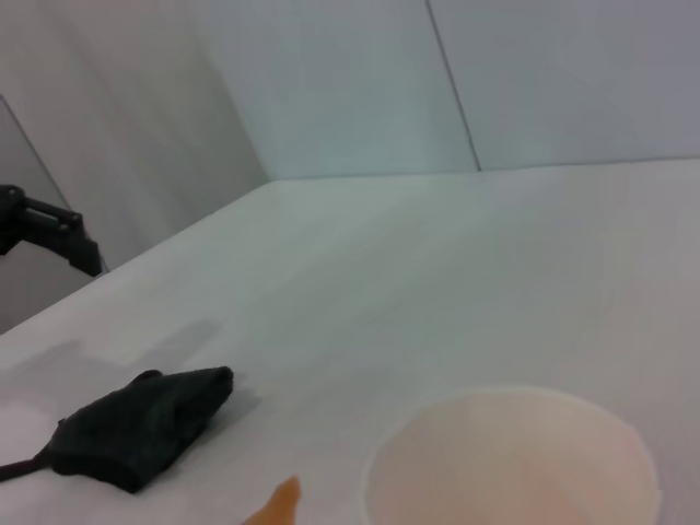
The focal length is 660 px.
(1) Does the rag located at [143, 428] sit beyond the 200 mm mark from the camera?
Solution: yes
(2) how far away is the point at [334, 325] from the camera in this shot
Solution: It's about 455 mm away.
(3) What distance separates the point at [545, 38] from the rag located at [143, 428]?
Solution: Best guess: 388 mm.
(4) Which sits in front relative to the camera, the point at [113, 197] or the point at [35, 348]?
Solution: That would be the point at [35, 348].
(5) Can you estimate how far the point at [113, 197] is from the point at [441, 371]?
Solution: That's roughly 1569 mm.
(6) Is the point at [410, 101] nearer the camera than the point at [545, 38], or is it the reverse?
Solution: The point at [545, 38] is in front.
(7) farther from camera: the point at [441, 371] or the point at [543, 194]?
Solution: The point at [543, 194] is the farther one.
